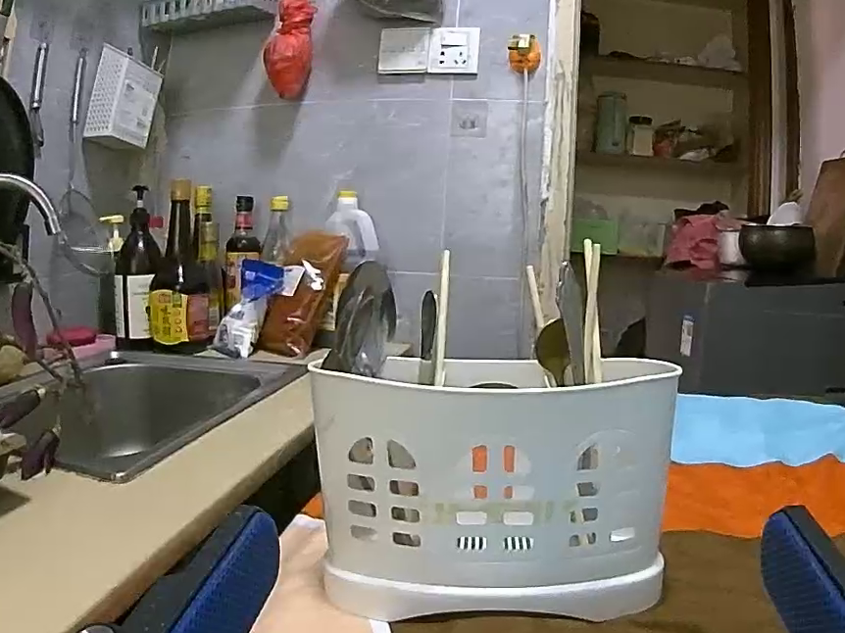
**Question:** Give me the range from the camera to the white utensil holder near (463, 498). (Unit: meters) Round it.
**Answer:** 0.27 meters

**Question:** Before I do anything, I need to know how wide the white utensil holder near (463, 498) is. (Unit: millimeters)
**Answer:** 173 millimeters

